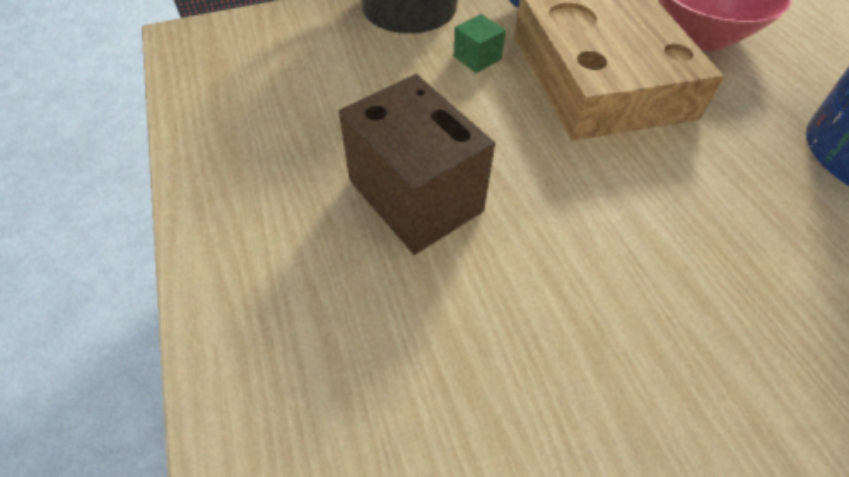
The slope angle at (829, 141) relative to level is 87°.
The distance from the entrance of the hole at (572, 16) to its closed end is 0.4 cm.
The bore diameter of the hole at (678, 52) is 1.9 cm.
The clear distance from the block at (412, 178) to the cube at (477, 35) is 8.7 cm.
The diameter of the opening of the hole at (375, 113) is 1.2 cm.
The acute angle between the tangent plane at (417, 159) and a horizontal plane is 0°.
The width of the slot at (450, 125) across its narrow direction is 1.0 cm.
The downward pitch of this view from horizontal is 56°.
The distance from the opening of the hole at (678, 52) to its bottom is 0.5 cm.
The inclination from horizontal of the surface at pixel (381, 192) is 90°.
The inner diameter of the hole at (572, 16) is 3.5 cm.
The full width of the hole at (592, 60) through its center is 2.0 cm.
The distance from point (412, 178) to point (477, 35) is 17.5 cm.
